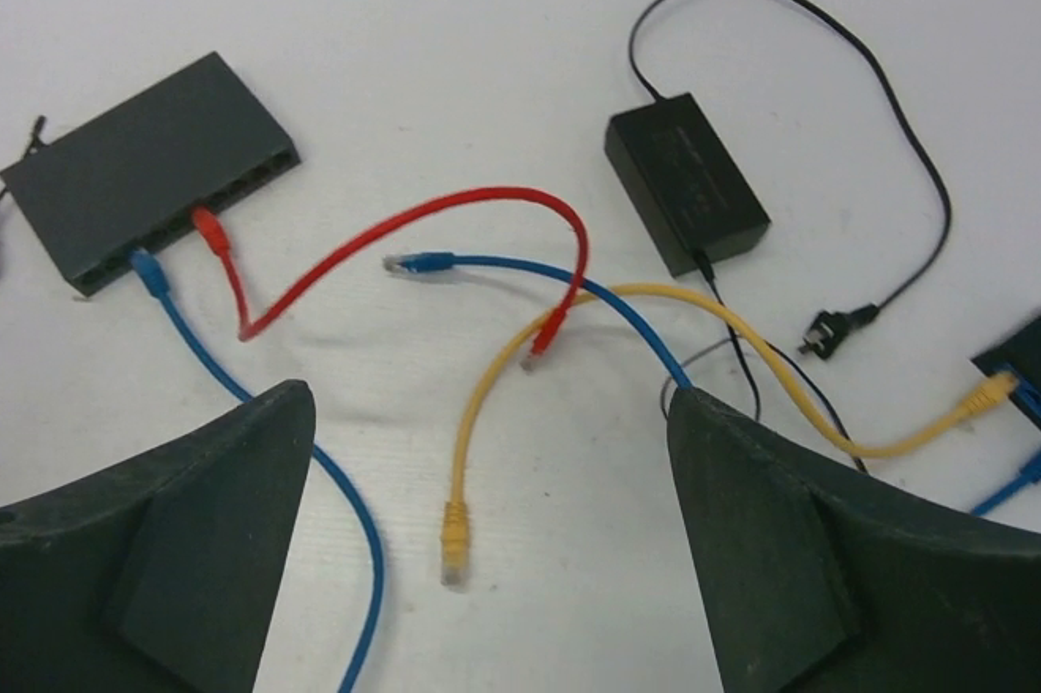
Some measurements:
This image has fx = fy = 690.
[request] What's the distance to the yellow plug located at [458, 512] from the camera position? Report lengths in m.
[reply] 0.361 meters
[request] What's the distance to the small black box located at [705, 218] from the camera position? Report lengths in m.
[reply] 0.400 meters
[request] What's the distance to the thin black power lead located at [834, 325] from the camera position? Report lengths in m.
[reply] 0.388 meters
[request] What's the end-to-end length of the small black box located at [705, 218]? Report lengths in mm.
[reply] 109 millimeters
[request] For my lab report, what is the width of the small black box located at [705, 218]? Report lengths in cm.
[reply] 6.3 centimeters
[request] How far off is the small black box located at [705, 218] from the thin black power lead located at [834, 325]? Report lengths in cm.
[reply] 9.5 centimeters
